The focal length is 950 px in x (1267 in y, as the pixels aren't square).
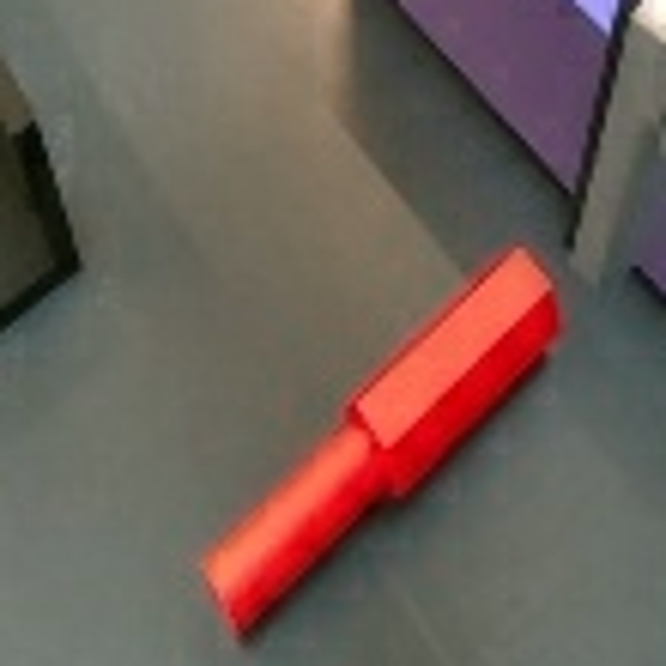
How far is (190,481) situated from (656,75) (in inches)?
6.39

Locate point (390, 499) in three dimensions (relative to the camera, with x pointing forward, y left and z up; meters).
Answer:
(0.239, -0.014, -0.031)

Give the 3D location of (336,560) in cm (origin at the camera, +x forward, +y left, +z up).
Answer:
(23.4, -0.1, -4.1)

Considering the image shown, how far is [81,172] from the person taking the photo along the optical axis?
283mm

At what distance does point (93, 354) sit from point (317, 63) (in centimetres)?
9.9

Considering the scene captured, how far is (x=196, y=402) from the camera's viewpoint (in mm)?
252

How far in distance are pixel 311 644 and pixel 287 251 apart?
0.084 m

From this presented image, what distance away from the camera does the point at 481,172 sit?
0.916 ft

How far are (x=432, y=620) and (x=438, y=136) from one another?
0.366 feet

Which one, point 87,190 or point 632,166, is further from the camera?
point 87,190

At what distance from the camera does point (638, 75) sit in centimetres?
11.0

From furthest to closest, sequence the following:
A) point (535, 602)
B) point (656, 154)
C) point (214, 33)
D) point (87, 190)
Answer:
point (214, 33) → point (87, 190) → point (535, 602) → point (656, 154)

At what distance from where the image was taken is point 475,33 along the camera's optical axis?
0.897 feet

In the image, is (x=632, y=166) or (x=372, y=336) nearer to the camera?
(x=632, y=166)

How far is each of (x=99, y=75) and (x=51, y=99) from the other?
0.016m

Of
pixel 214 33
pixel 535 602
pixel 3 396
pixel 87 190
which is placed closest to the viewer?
pixel 535 602

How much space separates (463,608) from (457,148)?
10.6cm

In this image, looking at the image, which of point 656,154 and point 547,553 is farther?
point 547,553

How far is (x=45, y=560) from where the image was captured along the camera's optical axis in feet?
0.775

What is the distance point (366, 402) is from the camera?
22.8 cm

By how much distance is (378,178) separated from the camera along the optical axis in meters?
0.279

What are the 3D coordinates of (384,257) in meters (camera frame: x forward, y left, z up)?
(0.268, -0.015, 0.016)

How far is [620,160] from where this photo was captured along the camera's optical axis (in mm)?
118
